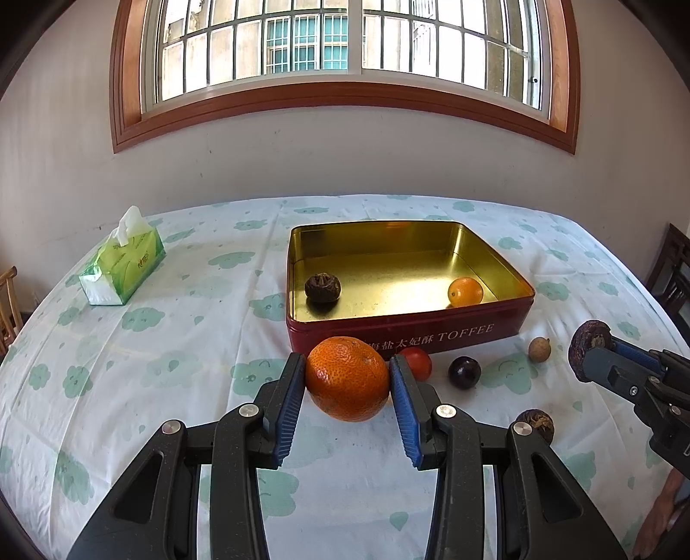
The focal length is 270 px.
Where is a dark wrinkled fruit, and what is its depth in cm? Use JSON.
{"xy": [322, 287], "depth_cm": 26.8}
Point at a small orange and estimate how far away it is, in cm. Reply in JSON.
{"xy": [465, 291], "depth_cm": 25.7}
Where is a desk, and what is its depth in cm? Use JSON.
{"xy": [172, 371], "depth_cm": 20.0}
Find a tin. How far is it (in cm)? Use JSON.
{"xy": [409, 333], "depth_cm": 20.5}
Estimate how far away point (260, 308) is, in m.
0.274
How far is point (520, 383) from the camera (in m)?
0.193
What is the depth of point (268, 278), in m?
0.320
